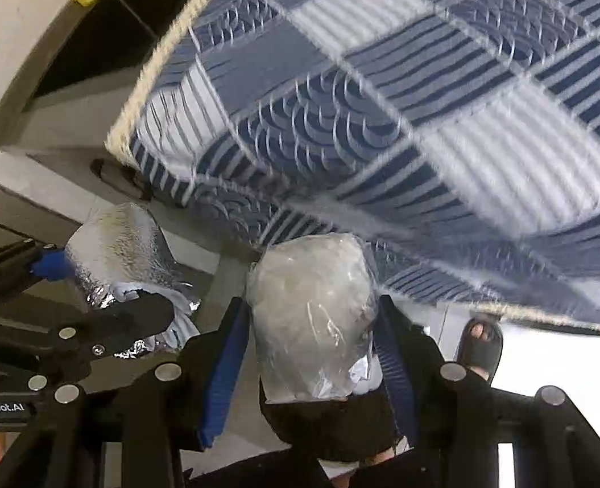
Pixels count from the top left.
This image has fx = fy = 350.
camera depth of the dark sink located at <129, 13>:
21.9 inches
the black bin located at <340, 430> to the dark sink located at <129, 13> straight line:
34.6 inches
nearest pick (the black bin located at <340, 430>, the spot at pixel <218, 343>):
the spot at pixel <218, 343>
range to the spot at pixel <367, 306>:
4.3 inches
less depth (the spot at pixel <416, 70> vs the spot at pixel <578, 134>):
the spot at pixel <578, 134>
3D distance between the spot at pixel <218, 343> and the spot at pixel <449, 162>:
4.6 inches
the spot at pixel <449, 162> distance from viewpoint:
5.5 inches
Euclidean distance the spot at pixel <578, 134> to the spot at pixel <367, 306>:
5.0 inches
